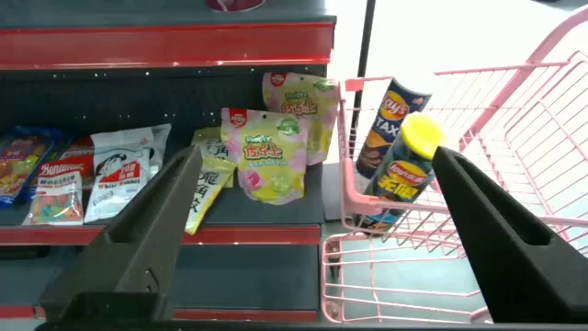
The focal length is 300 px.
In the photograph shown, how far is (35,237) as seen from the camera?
0.65 meters

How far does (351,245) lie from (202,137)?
0.69 meters

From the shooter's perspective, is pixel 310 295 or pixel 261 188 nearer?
pixel 261 188

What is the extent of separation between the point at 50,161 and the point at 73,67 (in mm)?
547

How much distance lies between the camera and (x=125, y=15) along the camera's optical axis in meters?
0.32

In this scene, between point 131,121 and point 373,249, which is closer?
point 131,121

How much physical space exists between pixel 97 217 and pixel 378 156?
0.58m

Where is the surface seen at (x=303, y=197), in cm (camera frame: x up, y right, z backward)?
(-6.8, 2.6, -65.6)

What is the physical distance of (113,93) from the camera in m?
0.72

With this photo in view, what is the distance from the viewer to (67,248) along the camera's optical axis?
102.1 centimetres

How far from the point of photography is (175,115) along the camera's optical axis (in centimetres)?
77.0

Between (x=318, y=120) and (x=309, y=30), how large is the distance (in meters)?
0.36

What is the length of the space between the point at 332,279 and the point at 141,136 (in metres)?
0.72

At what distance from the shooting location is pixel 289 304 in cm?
88.5

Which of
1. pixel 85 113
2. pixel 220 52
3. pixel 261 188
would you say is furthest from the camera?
pixel 85 113

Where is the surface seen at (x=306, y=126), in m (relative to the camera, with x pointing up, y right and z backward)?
(0.070, 0.026, -0.536)

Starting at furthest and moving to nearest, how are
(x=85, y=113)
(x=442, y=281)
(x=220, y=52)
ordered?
(x=442, y=281) → (x=85, y=113) → (x=220, y=52)

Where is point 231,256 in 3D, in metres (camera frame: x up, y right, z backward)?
(-0.293, -0.194, -0.983)

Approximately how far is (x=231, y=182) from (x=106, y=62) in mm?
402

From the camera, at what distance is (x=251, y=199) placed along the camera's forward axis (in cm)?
66.1

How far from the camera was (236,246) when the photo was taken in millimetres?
1002

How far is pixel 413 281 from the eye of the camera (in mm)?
1049
